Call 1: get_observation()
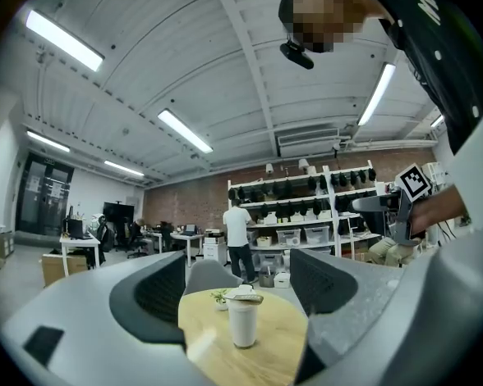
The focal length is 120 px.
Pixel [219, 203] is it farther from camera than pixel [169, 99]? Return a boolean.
true

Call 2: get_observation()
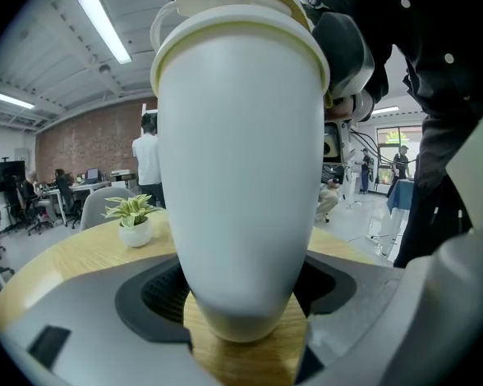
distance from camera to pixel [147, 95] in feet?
Approximately 6.2ft.

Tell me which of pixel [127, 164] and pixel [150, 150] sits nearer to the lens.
Pixel [150, 150] is closest.

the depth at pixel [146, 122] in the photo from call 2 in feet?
It's about 5.0ft away.

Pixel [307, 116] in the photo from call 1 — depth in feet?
About 6.8ft.

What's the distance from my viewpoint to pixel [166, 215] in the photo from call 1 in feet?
Pixel [166, 215] in the photo from call 1 sits about 13.5ft away.

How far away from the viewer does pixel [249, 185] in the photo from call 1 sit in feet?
About 8.5ft.

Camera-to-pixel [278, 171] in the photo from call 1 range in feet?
10.2ft from the camera.

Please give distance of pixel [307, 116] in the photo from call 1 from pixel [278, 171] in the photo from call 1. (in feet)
roughly 4.8ft

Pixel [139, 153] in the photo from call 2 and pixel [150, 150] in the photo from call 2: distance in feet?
Roughly 0.6ft in a straight line.

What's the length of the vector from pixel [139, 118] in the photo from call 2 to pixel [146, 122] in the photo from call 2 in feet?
That's roughly 3.2ft.

